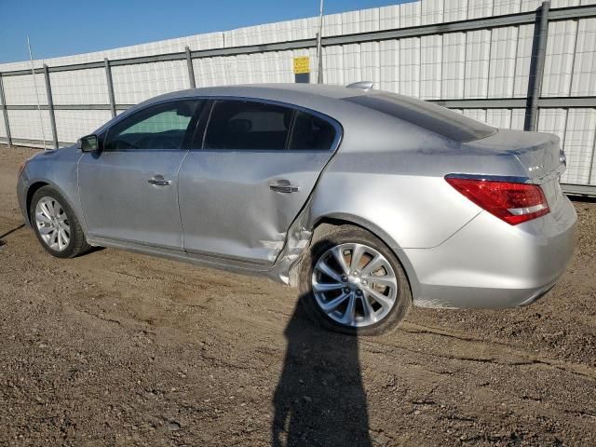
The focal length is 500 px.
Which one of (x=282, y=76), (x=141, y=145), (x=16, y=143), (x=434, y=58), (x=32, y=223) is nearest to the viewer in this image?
(x=141, y=145)

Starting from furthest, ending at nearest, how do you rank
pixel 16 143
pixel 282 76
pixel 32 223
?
pixel 16 143 > pixel 282 76 > pixel 32 223

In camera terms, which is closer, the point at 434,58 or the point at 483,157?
the point at 483,157

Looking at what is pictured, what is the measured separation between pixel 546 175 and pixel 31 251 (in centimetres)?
487

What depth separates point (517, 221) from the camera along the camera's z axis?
107 inches

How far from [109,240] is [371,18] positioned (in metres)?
5.39

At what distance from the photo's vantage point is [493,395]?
2633 mm

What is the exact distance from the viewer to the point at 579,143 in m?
6.33

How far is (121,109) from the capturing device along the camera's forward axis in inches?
477

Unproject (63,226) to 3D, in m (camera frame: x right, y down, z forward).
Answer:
(-2.23, 0.03, 4.77)

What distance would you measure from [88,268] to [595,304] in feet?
14.1

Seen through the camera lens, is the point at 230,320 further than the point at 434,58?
No

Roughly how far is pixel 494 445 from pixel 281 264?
1.70 meters

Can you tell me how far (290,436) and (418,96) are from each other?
245 inches

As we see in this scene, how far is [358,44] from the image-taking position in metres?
7.93

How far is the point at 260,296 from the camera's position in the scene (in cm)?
399

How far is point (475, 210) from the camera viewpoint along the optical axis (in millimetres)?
2744

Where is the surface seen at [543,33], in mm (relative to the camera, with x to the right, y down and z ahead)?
(3026, -2337, 6180)

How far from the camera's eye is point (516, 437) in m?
2.30

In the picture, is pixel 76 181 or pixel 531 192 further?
pixel 76 181

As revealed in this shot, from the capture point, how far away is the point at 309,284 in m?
3.36

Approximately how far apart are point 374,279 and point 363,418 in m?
0.94

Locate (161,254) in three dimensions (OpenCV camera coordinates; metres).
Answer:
(-1.10, 0.25, 4.05)
